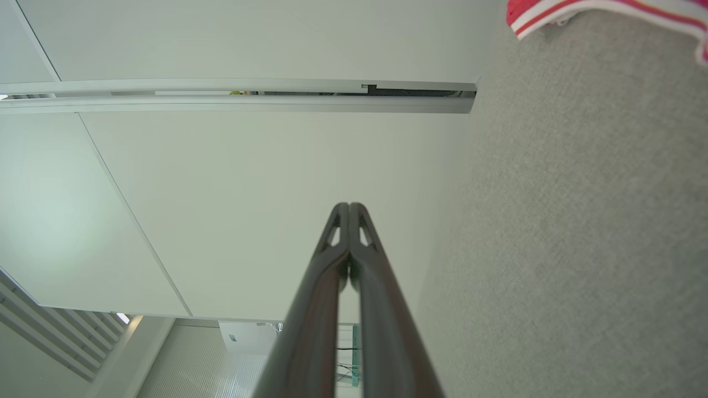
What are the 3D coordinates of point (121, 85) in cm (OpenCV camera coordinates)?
(-56.2, -26.9, 64.2)

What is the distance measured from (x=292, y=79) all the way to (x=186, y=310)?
1116 millimetres

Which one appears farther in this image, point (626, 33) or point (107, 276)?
point (107, 276)

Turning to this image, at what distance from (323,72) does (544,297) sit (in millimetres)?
591

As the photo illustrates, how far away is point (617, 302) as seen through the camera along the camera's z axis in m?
0.135

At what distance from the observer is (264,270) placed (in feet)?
3.304

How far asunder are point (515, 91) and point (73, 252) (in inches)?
57.00

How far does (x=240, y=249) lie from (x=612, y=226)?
3.214 ft

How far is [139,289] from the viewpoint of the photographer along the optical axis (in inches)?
43.26

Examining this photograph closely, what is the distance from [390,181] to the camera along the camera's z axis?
775 mm

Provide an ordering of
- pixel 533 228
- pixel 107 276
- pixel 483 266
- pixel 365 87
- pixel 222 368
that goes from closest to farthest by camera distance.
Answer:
pixel 533 228 → pixel 483 266 → pixel 365 87 → pixel 107 276 → pixel 222 368

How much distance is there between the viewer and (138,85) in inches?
25.24

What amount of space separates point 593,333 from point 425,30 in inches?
23.18

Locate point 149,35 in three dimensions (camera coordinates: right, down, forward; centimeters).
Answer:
(-44.8, -35.3, 57.9)

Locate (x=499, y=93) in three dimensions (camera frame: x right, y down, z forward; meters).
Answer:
(0.147, -0.102, 0.270)

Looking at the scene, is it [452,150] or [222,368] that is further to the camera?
[222,368]

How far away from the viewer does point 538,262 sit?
19.7 cm

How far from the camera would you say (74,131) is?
711 millimetres

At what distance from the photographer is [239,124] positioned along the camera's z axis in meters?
0.691

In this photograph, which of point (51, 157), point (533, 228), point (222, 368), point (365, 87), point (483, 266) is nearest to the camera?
point (533, 228)

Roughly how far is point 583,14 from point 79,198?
1226 mm

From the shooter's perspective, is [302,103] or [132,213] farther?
[132,213]

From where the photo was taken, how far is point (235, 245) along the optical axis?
36.93 inches
